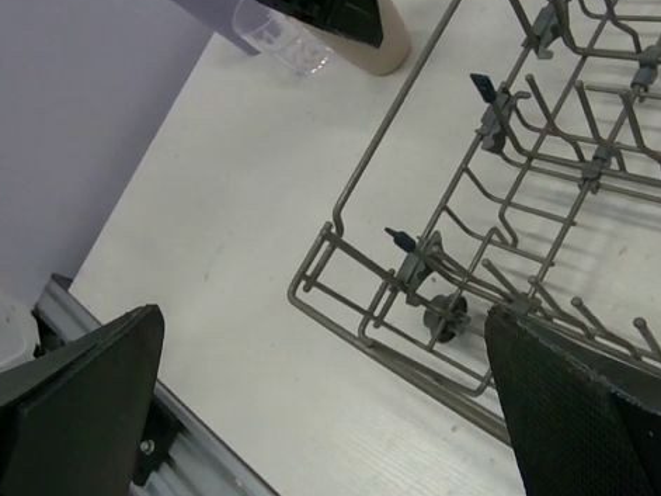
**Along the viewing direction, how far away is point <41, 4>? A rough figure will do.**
68 cm

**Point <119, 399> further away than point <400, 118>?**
no

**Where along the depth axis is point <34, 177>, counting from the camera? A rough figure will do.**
74 cm

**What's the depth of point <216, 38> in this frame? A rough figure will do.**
79 cm

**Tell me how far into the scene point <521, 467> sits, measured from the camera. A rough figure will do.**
12 cm

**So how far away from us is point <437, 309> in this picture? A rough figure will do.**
37 cm

